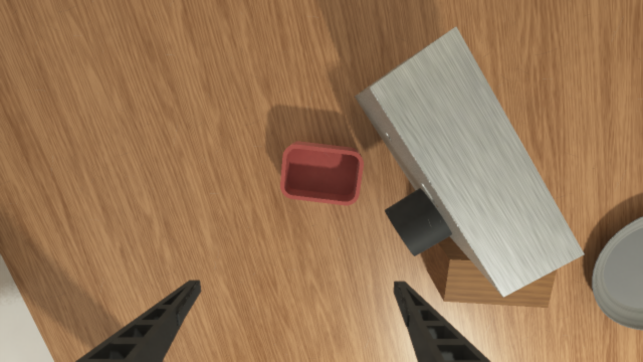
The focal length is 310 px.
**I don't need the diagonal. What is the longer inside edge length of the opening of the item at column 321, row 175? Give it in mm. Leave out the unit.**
85

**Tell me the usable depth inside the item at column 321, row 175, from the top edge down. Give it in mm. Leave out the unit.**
29

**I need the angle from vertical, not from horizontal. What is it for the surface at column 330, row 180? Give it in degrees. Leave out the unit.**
90

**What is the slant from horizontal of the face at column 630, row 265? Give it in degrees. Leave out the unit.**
0

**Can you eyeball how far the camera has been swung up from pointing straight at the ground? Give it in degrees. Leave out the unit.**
14

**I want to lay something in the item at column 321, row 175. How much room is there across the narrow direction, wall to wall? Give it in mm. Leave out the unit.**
56

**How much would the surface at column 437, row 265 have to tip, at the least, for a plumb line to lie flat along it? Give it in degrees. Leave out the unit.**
0

